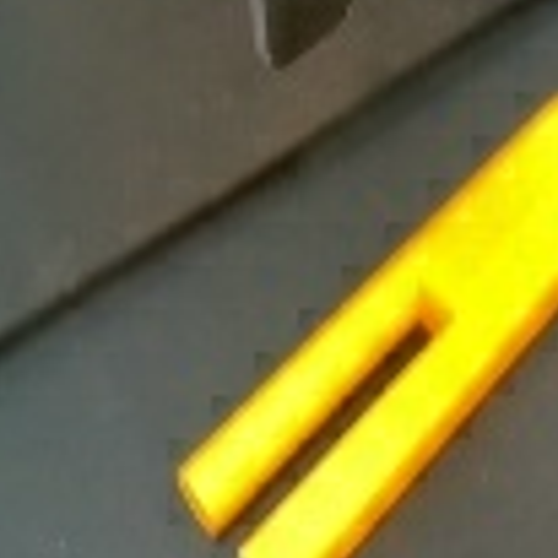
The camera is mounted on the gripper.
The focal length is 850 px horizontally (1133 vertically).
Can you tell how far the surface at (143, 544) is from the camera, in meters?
I'd say 0.218 m.
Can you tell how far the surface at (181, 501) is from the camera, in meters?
I'd say 0.223 m.
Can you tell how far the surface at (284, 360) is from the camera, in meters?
I'd say 0.242 m.
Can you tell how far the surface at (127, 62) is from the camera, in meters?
I'd say 0.254 m.
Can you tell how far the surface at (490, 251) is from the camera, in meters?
I'd say 0.235 m.
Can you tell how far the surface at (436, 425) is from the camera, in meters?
I'd say 0.211 m.
